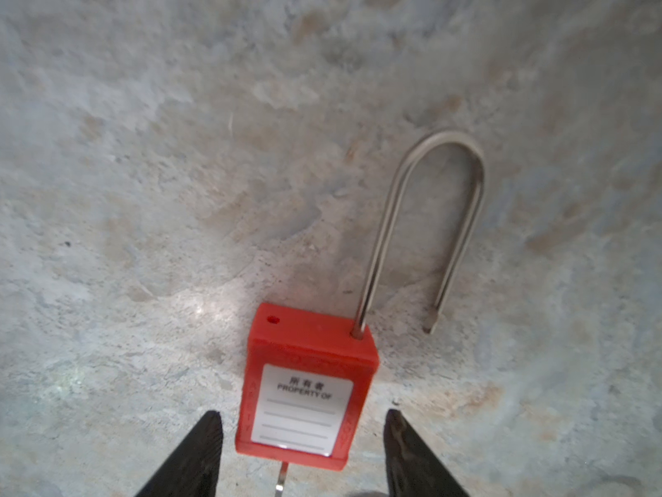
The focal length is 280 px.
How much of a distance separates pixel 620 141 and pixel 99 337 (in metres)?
0.17

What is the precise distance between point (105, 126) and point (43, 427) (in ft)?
0.42

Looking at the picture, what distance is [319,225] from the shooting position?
88 millimetres

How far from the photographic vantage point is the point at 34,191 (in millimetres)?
77

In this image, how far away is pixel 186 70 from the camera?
0.237 ft

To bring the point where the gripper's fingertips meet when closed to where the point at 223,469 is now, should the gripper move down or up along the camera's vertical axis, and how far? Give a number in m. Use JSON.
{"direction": "down", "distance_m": 0.039}

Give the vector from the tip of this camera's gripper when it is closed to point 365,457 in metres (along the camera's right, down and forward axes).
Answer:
(0.028, 0.029, 0.030)

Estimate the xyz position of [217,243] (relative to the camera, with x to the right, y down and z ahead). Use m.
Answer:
(-0.037, -0.001, 0.087)

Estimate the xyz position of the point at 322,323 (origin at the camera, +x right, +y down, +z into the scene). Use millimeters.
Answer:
(-3, 23, 91)

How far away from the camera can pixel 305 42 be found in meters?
0.07

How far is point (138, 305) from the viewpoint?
0.09 meters

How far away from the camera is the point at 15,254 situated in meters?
0.08

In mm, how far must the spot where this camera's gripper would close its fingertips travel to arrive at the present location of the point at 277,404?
14

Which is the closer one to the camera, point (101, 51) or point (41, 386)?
point (101, 51)

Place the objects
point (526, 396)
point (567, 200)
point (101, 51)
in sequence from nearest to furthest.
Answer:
point (101, 51), point (567, 200), point (526, 396)

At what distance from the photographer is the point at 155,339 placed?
0.313 feet

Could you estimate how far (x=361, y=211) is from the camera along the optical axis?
0.09 m

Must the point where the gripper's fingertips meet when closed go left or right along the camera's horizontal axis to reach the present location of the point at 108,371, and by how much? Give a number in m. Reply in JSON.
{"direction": "left", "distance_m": 0.076}

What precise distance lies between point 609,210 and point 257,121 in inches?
4.12

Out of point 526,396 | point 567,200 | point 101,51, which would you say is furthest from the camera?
point 526,396

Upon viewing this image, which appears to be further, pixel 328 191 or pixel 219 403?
pixel 219 403

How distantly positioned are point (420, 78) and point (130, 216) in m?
0.09

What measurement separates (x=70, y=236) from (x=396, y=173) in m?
0.10

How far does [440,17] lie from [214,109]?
0.198 ft

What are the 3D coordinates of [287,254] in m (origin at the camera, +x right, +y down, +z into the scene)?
(-0.015, 0.002, 0.090)

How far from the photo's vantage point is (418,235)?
0.09 m

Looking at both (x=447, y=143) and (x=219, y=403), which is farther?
(x=219, y=403)
